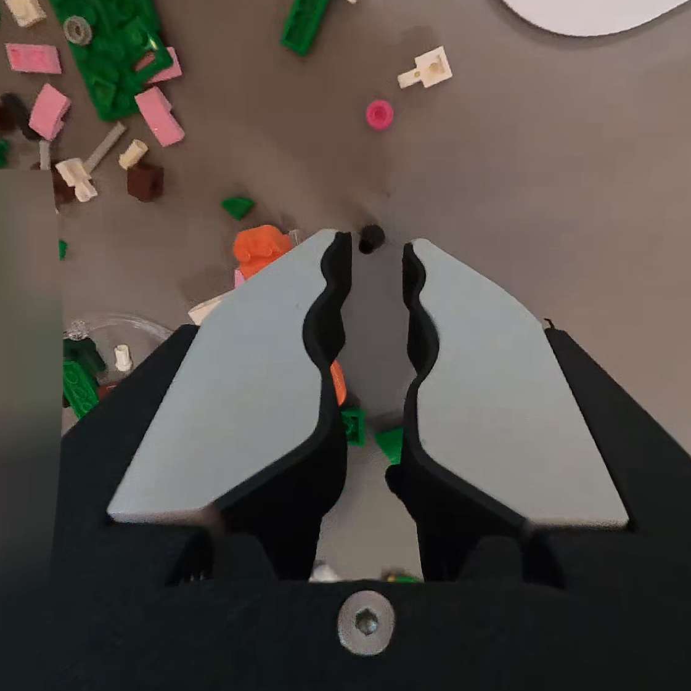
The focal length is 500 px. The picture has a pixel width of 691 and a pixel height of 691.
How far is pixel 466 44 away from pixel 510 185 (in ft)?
0.133

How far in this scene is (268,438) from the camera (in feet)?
0.248

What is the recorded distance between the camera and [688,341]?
14.8 centimetres

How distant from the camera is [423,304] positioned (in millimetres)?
98

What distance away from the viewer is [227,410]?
8.0 centimetres

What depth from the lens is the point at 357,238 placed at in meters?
0.159

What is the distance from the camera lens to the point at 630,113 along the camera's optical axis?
0.119 m

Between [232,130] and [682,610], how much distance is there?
153mm

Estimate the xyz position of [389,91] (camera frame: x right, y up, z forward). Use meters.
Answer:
(0.013, 0.073, 0.132)

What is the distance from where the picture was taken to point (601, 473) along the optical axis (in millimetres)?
69

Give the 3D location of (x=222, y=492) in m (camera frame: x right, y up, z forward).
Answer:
(-0.016, -0.018, 0.069)

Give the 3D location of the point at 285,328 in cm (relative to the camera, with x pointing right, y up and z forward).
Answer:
(-1.1, 0.4, 9.4)

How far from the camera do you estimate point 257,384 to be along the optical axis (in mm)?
84

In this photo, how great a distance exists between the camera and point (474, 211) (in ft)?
0.473
